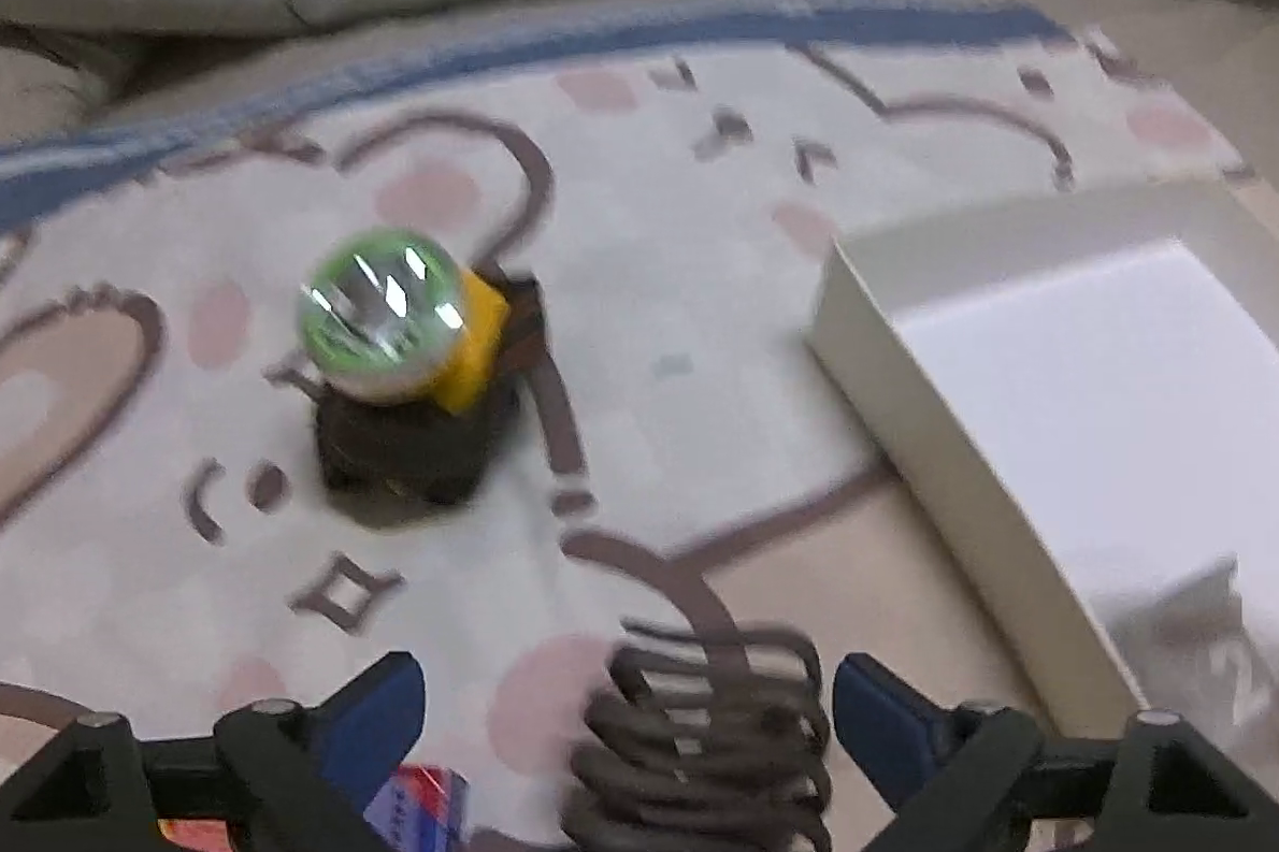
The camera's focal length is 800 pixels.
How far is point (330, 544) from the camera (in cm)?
25.2
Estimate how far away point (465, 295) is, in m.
0.225
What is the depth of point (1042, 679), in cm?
21.9
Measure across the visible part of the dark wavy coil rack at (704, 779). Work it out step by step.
Real size ~ 6.8 cm
Opposite edges: (574, 752), (823, 758)
Apparent size = sqrt((823 - 574)**2 + (758 - 752)**2) = 249 px
